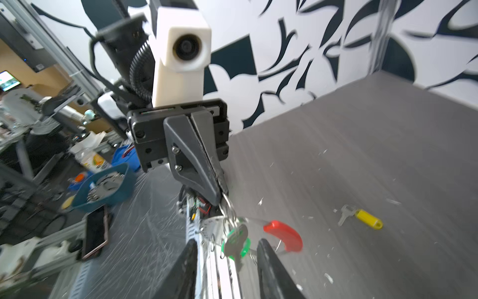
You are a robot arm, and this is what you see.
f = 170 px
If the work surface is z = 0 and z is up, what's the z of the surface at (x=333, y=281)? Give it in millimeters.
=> 0
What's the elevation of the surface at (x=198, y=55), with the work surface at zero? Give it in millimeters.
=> 403
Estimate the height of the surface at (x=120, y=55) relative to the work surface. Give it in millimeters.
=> 417
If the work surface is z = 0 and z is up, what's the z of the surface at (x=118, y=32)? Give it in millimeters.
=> 433
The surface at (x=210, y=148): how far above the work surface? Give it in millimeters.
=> 347
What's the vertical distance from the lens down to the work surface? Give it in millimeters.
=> 432
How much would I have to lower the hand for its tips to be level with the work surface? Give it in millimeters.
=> 336
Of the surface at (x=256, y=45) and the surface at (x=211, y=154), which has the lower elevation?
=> surface at (x=256, y=45)
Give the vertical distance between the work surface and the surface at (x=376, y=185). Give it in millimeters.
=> 0
